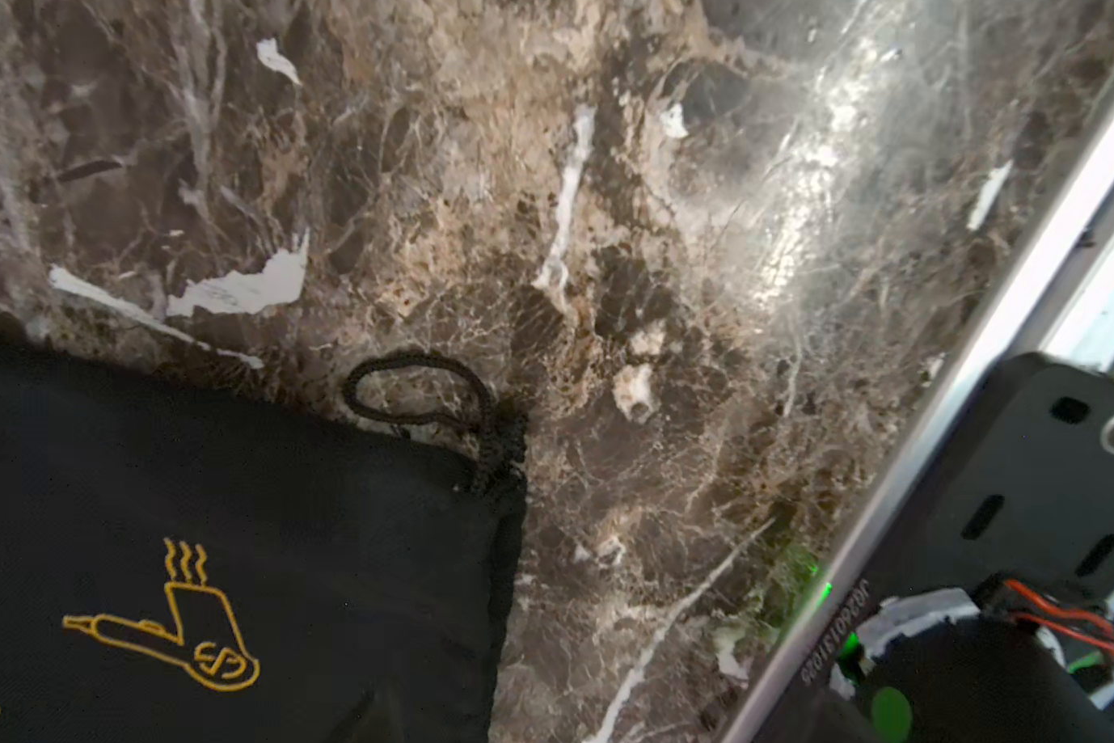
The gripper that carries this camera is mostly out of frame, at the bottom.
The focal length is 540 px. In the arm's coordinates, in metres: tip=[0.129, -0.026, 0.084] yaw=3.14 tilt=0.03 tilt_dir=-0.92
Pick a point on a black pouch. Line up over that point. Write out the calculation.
Black pouch: pixel (145, 566)
Where the gripper would land: (604, 470)
Error right in the image ≈ -0.146 m
Error up in the image ≈ -0.028 m
Image right, in the arm's axes = (cos(yaw), sin(yaw)) = (cos(3.14), sin(3.14)) = (-1.000, 0.002)
Image up, in the arm's axes = (-sin(yaw), cos(yaw)) = (-0.002, -1.000)
Move = error right · image right + error up · image up = -0.146 · (-1.000, 0.002) + (-0.028) · (-0.002, -1.000) = (0.146, 0.028) m
Goal = tip + move = (0.129, -0.026) + (0.146, 0.028) = (0.275, 0.002) m
Length of the move = √(0.146² + 0.028²) = 0.149 m
Lined up before moving (within 0.02 m)? 0.149 ≥ 0.02, so no
